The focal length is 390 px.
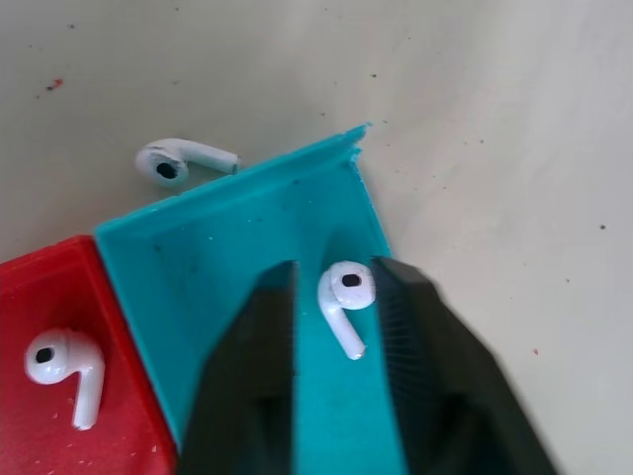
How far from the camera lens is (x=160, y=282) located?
130 mm

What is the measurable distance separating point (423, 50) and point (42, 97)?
0.454ft

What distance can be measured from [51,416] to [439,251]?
15.0cm

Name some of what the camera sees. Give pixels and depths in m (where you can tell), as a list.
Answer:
- red tray [59, 287]
- teal tray [199, 257]: 0.137 m
- table [475, 119]: 0.147 m

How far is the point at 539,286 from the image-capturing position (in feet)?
0.496

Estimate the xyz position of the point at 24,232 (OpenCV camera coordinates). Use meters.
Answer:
(-0.100, -0.002, 0.135)

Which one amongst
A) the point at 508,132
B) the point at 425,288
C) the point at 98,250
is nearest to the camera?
the point at 425,288

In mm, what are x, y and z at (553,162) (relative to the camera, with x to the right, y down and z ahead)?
(94, -29, 150)

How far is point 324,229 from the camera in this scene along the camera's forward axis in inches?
5.50

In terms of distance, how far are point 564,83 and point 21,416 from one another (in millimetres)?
233

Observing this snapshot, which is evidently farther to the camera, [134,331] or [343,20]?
[343,20]

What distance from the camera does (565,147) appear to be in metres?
0.150

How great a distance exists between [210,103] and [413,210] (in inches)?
3.29

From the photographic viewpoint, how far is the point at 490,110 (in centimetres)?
14.7

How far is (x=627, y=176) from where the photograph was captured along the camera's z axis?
0.152 m

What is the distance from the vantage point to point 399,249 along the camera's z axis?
5.70 inches

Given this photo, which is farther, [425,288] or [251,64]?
[251,64]

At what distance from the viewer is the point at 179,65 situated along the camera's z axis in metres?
0.138
